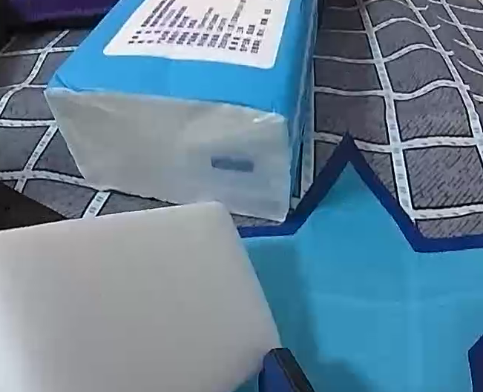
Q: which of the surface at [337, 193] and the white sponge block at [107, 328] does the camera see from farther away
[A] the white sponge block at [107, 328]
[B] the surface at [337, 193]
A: [B] the surface at [337, 193]
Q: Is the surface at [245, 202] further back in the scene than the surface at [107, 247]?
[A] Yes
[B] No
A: [A] Yes
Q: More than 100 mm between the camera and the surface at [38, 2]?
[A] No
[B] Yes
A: [B] Yes
